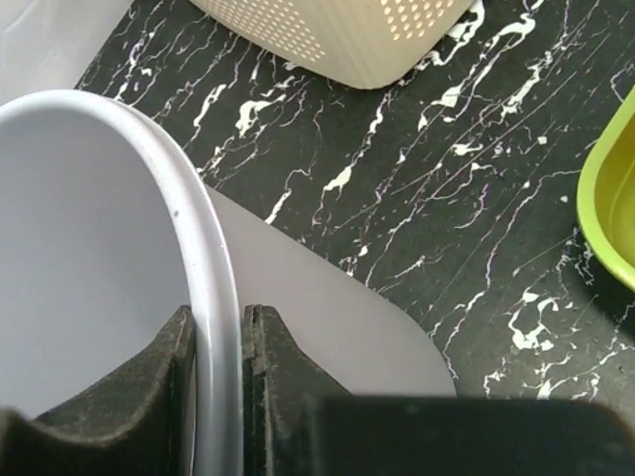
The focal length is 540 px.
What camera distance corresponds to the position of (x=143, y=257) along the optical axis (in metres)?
0.256

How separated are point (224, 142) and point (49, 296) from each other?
30.2 cm

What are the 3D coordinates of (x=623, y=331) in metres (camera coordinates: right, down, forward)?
(0.191, 0.059, 0.364)

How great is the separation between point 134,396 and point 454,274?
356 mm

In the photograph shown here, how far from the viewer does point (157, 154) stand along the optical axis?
0.509ft

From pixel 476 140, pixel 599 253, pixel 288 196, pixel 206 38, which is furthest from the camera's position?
pixel 206 38

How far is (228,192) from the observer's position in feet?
1.672

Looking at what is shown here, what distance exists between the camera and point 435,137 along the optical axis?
1.480ft

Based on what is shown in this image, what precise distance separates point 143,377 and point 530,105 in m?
0.411

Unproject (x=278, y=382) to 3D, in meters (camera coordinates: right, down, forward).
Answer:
(-0.007, 0.024, 0.088)

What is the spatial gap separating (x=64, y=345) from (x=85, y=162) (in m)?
0.104

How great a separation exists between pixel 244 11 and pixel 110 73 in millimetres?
247

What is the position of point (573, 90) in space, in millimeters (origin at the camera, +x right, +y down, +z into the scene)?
(185, -108, 424)

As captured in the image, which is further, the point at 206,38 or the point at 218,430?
the point at 206,38

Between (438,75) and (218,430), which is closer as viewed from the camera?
(218,430)

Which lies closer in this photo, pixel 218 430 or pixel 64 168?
pixel 218 430

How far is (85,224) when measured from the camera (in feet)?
0.804

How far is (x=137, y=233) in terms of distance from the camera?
247mm

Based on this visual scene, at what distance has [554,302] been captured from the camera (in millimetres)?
383

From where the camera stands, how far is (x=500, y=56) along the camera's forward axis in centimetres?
45.3

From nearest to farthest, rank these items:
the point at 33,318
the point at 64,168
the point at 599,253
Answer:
the point at 64,168 < the point at 33,318 < the point at 599,253

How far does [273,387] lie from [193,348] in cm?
3.5

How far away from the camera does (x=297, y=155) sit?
0.494 m
